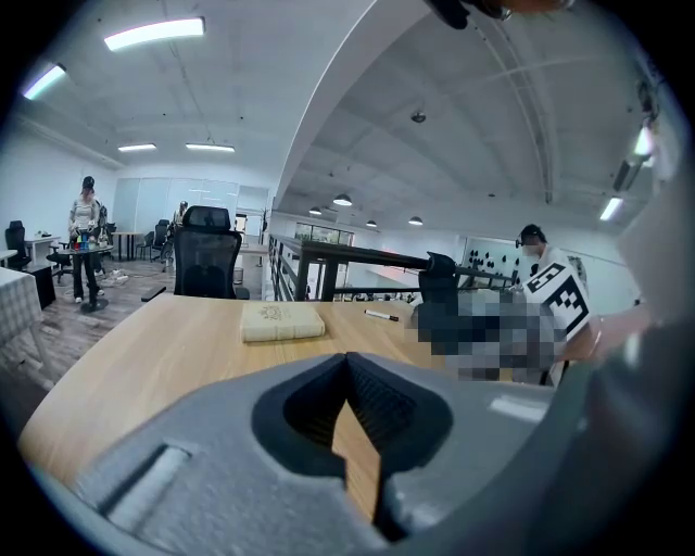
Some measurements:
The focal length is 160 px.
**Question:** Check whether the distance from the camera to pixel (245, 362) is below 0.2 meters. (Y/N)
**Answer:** N

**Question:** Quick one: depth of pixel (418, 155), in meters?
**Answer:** 3.404 meters.

